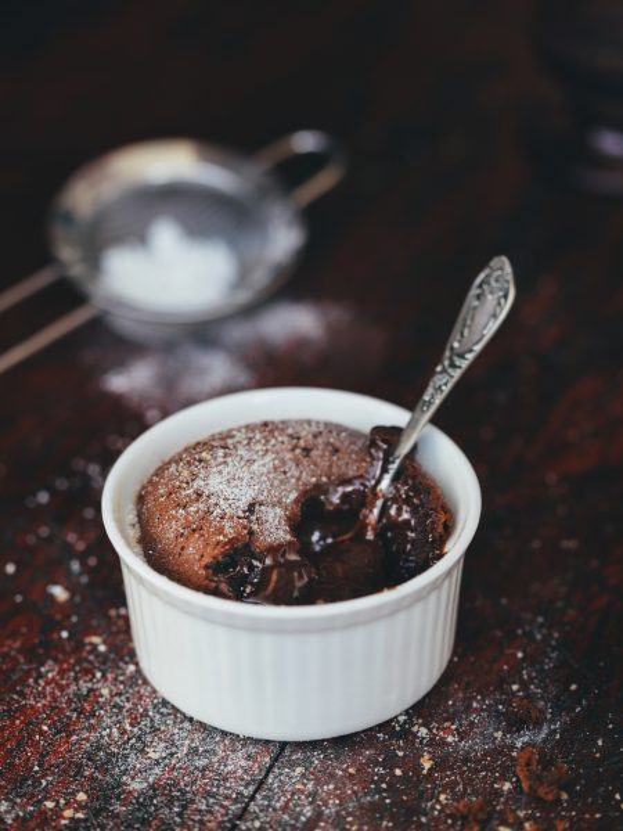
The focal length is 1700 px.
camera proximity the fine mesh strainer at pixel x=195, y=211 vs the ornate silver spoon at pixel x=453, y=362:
The ornate silver spoon.
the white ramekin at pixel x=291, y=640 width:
9 cm.
